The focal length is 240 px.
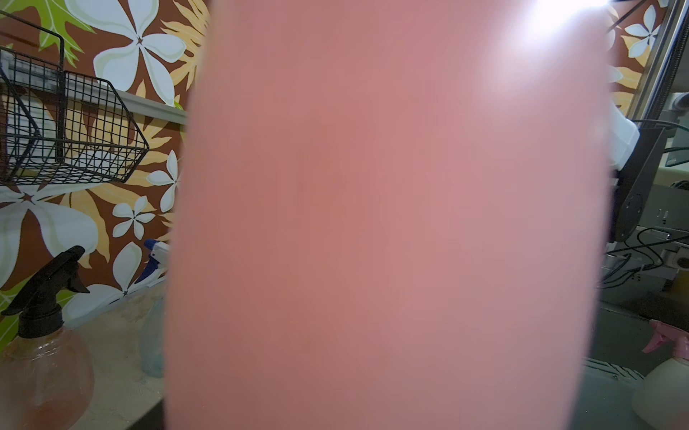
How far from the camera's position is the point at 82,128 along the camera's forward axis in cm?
39.5

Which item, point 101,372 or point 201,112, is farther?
point 101,372

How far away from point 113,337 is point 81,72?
1.376 ft

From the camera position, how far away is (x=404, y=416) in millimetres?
63

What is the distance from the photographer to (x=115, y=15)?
0.412 meters

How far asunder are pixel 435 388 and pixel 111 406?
472 millimetres

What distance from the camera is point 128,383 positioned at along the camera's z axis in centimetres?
35.8

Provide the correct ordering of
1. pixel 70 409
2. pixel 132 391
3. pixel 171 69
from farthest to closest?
pixel 171 69
pixel 132 391
pixel 70 409

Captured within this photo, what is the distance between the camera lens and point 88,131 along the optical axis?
1.330 ft

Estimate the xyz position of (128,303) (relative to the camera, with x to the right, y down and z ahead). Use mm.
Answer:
(-455, 180, 510)

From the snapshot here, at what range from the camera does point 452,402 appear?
0.066 m

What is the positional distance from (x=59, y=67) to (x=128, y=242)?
1.079ft

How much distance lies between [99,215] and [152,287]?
19.7cm

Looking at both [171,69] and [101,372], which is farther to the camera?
[171,69]

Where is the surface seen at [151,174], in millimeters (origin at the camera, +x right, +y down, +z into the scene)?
(-439, -83, 553)

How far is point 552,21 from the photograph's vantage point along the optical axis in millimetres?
90

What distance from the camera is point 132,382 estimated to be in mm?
359
